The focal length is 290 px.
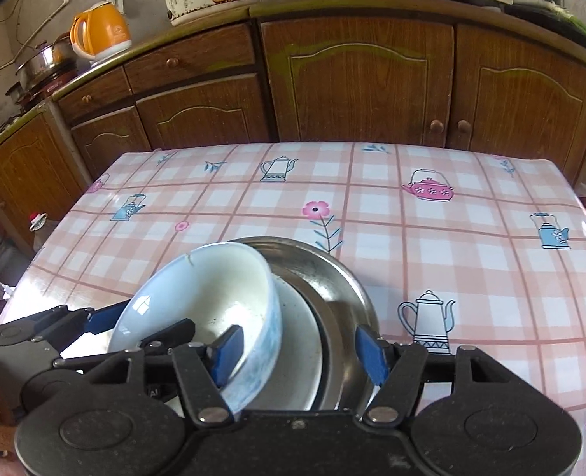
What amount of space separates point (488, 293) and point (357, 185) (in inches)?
7.58

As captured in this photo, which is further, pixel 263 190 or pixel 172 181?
pixel 172 181

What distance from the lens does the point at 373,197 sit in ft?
1.050

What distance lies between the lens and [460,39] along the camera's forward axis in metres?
0.342

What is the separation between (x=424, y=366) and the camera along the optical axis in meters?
0.071

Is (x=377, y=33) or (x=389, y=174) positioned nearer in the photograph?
(x=389, y=174)

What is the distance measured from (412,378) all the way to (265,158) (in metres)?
0.385

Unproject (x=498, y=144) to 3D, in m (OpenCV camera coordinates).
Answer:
(0.405, -0.196, 0.448)

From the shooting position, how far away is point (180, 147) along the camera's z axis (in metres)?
0.673

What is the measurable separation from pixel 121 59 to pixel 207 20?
0.256 m

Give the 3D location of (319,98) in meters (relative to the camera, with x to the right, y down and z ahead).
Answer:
(0.048, -0.267, 0.509)

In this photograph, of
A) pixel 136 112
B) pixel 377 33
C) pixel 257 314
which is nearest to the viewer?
pixel 257 314

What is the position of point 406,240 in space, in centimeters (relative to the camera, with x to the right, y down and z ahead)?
(11.1, 0.1, 27.0)

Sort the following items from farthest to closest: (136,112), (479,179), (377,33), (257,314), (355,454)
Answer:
(136,112), (377,33), (479,179), (257,314), (355,454)

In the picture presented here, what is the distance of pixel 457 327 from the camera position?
7.80 inches

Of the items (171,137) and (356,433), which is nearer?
(356,433)

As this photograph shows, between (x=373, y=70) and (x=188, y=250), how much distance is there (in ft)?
1.397

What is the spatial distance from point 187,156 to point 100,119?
18.17 inches

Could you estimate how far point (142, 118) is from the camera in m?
0.629

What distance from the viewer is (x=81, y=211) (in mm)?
408

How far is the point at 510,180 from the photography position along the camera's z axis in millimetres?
312

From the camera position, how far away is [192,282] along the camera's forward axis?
16.3 centimetres

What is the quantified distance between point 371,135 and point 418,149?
17.0 centimetres
